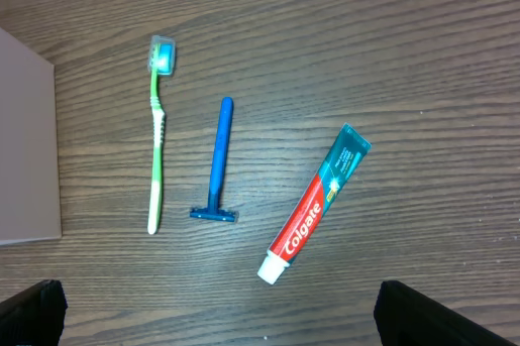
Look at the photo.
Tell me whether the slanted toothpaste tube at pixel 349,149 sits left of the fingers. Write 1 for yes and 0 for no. 0
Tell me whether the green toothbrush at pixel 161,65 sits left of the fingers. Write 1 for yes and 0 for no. 1
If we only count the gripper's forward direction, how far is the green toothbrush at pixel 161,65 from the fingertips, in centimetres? about 26.4 cm
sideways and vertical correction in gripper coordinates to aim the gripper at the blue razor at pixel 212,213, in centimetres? left 0.3 cm and down 7.6 cm
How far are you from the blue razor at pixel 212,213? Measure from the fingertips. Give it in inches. about 7.7 in
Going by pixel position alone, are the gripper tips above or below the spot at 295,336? above
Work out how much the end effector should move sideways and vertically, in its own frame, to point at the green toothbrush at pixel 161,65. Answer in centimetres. left 5.4 cm and up 4.1 cm
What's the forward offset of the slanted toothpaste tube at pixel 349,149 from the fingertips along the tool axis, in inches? about 7.5 in
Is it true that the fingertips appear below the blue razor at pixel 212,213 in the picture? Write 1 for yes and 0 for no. 1
